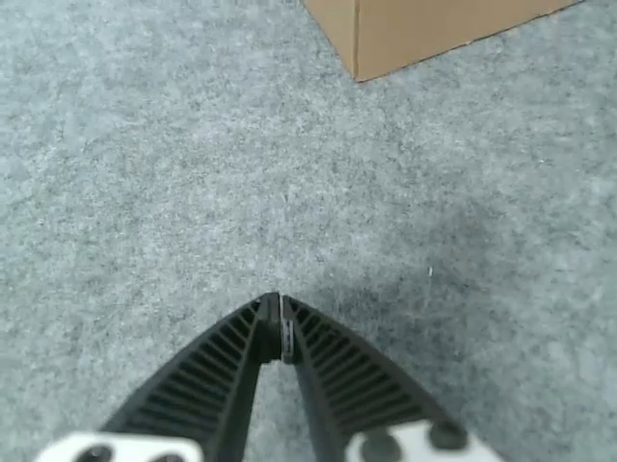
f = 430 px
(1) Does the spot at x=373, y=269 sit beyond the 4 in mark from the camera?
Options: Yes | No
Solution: Yes
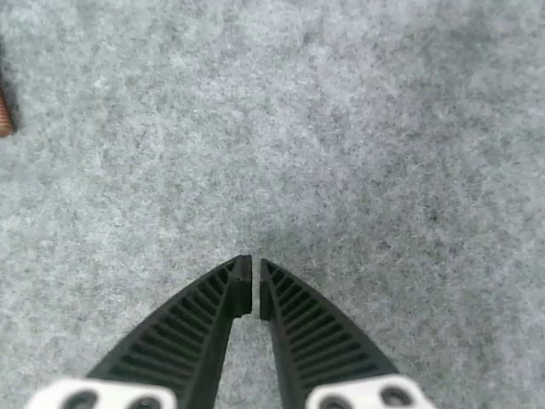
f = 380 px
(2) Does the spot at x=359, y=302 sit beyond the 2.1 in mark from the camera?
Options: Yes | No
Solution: Yes
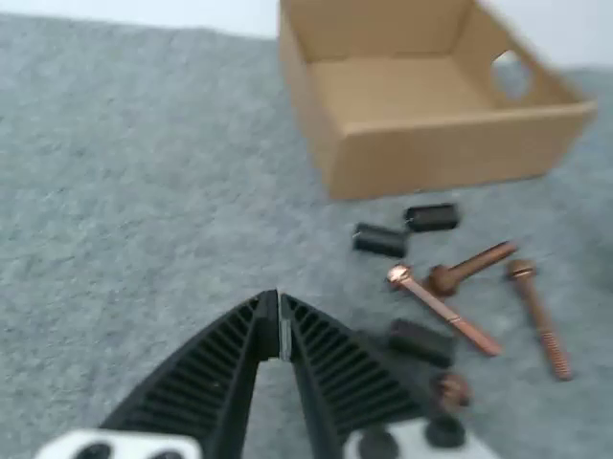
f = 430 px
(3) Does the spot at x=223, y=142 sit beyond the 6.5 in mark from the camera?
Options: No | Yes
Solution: Yes
